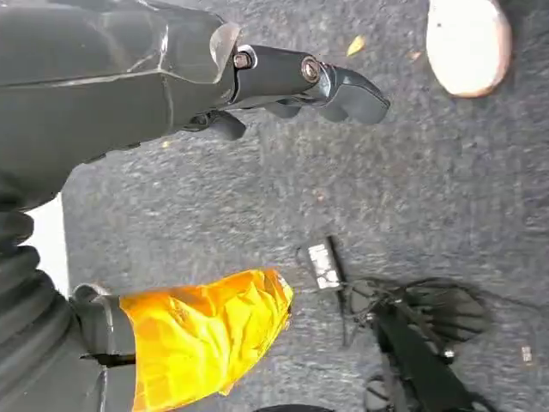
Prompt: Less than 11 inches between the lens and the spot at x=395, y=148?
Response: Nope.

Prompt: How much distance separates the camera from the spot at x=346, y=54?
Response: About 27.5 inches.

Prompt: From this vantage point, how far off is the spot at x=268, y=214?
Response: About 32.7 inches.

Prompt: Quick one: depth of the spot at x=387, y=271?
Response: About 27.0 inches.

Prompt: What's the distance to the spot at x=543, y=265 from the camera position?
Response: About 21.5 inches.

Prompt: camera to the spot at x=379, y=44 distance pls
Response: About 26.1 inches.

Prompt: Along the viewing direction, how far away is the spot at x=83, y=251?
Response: About 49.4 inches.

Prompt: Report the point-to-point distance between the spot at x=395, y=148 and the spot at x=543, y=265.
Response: About 11.9 inches.

